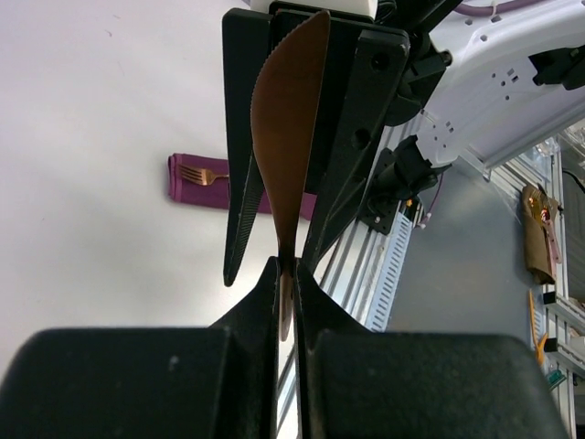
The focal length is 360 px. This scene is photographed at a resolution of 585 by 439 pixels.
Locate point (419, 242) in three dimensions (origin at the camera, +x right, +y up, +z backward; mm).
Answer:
(246, -42, -703)

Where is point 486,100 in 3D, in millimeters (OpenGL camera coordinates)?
(256, 161, -471)

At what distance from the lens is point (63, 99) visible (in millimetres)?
499

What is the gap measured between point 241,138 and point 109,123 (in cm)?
43.4

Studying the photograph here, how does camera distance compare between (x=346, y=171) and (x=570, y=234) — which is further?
(x=570, y=234)

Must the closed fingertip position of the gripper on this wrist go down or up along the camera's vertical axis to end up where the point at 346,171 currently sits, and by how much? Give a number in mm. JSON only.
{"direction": "up", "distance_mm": 41}

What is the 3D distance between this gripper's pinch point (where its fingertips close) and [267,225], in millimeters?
417

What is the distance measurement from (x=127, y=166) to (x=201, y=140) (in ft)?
0.407

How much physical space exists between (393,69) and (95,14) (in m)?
0.629

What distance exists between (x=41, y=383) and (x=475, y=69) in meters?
0.372

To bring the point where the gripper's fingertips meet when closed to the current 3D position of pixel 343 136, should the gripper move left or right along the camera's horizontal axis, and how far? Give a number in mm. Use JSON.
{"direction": "right", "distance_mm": 26}

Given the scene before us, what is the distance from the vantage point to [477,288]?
2.391ft

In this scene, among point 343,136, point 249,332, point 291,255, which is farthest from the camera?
point 343,136

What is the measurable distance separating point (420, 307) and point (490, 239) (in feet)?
1.005

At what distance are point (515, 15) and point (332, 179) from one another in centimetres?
26.8

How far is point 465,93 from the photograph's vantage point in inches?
19.40

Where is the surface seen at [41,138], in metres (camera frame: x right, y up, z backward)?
(-0.330, 0.109, -0.465)

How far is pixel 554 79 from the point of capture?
397 mm

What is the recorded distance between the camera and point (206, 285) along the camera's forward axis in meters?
0.484

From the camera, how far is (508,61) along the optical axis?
32.9cm

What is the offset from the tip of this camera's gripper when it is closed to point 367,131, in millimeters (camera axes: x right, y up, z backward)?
(37, 59, -13)

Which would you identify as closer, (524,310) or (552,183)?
(524,310)

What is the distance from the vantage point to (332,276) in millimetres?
582

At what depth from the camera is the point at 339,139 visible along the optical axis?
0.165 m

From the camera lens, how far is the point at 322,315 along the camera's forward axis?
0.287 feet

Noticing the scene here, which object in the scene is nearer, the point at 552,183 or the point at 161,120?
the point at 161,120

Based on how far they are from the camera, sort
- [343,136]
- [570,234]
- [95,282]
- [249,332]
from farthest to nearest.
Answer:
[570,234], [95,282], [343,136], [249,332]
